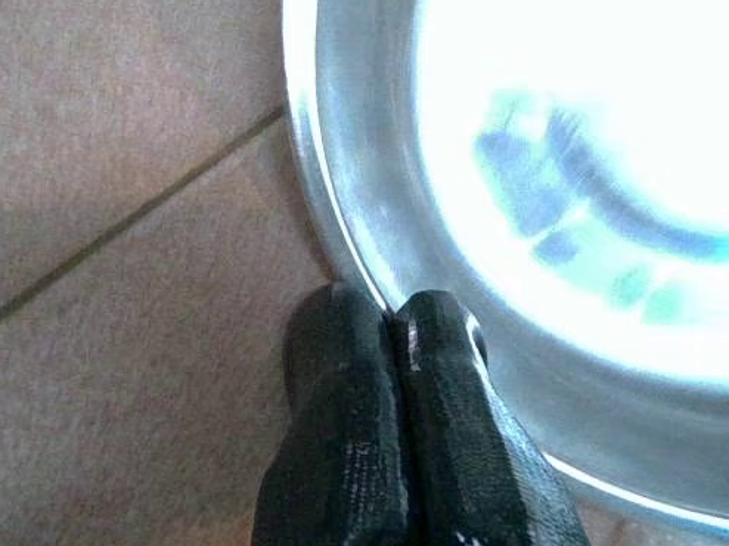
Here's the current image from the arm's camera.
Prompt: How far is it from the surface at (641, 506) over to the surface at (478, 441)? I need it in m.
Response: Straight line: 0.059 m.

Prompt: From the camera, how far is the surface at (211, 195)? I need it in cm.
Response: 11.7 cm.

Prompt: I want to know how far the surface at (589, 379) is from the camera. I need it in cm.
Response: Roughly 11.7 cm from the viewpoint.

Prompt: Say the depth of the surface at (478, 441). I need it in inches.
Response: I'd say 2.4 in.

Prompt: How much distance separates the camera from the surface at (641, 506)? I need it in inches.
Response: I'd estimate 4.0 in.

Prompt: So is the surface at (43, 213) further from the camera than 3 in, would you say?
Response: yes

